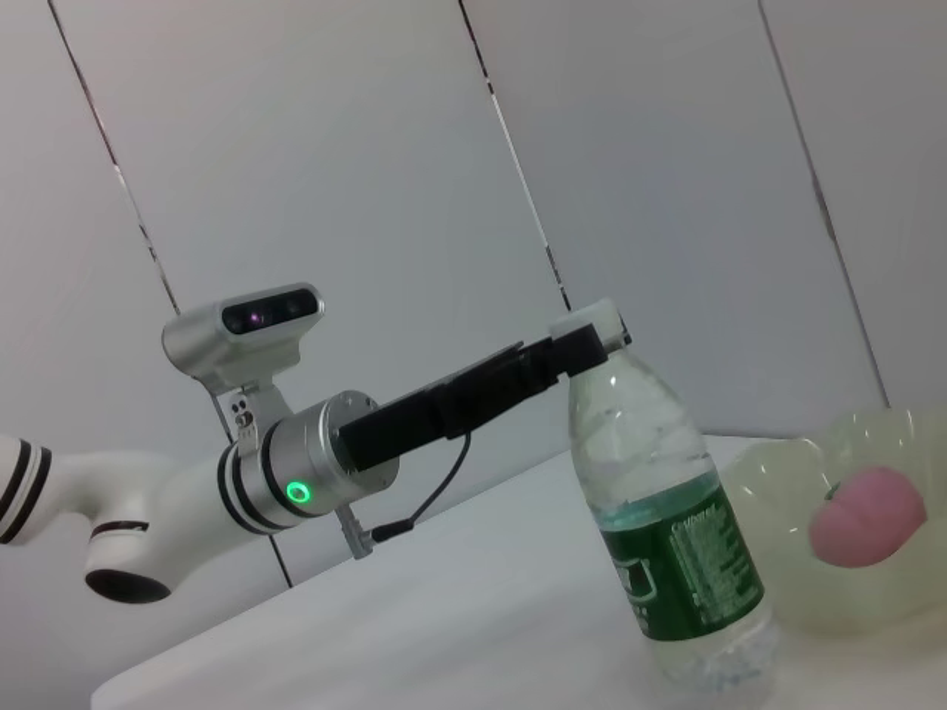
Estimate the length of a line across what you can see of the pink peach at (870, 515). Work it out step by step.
True size ≈ 6.6 cm
Edges: (824, 561), (908, 478)
Size in the image = √((908 − 824)² + (561 − 478)²) = 118 px
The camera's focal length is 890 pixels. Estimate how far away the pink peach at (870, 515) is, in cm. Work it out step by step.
Depth = focal length × true size ÷ size in the image = 890 × 6.6 ÷ 118 = 49.8 cm
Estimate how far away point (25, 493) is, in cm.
53.5
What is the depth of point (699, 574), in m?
0.399
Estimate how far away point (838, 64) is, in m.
0.610
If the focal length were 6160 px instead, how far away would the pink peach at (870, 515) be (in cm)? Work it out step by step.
Depth = focal length × true size ÷ size in the image = 6160 × 6.6 ÷ 118 = 344.5 cm
